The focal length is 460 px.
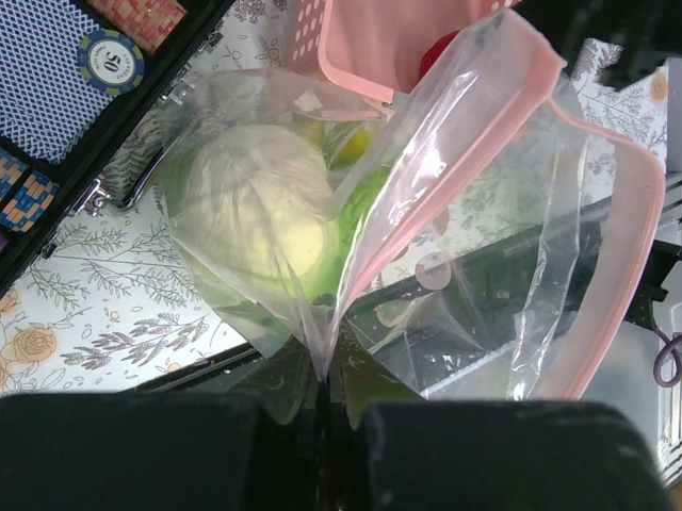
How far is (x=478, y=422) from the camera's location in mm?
33

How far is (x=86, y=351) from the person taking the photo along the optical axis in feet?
1.130

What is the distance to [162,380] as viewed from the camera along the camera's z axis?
0.376m

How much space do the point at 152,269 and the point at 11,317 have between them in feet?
0.329

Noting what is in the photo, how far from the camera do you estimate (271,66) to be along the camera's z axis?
1.212 ft

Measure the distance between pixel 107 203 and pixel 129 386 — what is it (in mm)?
148

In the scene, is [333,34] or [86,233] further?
[333,34]

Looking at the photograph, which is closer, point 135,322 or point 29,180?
point 29,180

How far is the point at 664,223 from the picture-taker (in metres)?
0.693

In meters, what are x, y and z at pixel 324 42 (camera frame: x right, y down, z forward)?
(-0.011, -0.146, 0.312)

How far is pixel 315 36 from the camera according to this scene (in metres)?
0.322

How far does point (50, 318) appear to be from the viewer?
0.329m

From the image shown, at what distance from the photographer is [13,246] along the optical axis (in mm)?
279

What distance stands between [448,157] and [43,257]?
1.030ft

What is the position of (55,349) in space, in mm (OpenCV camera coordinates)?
(-212, 70, 334)

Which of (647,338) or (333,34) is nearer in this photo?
(333,34)

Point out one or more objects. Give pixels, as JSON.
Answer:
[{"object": "cabbage", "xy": [253, 213]}]

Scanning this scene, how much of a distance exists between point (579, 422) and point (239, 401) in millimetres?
25
